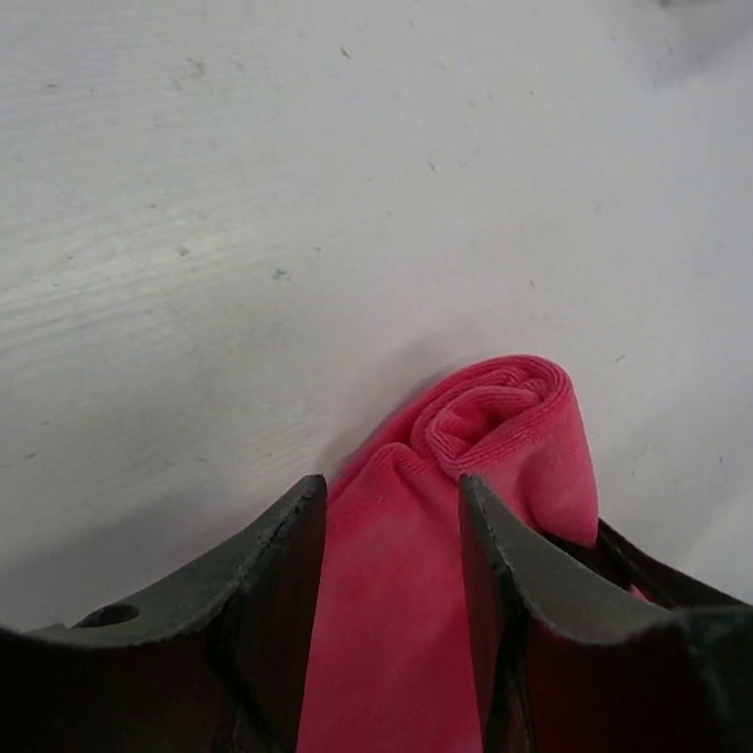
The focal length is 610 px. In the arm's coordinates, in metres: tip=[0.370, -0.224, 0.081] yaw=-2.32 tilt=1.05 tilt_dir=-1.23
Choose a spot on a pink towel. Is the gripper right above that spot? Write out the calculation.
Pink towel: pixel (391, 670)
Spot straight below the gripper: (267, 461)
Error right in the image: about 0.040 m
Error up in the image: about -0.074 m
Image right, in the arm's axes = (cos(yaw), sin(yaw)) = (cos(-2.32), sin(-2.32)) = (-0.681, -0.732)
Image up, in the arm's axes = (-sin(yaw), cos(yaw)) = (0.732, -0.681)
Move = error right * image right + error up * image up = 0.040 * (-0.681, -0.732) + (-0.074) * (0.732, -0.681) = (-0.081, 0.021) m
Target = tip + move = (0.370, -0.224) + (-0.081, 0.021) = (0.289, -0.203) m
Length of the move = sqrt((-0.081)^2 + 0.021^2) = 0.084 m
Lined up (within 0.02 m)? 0.084 >= 0.02, so no
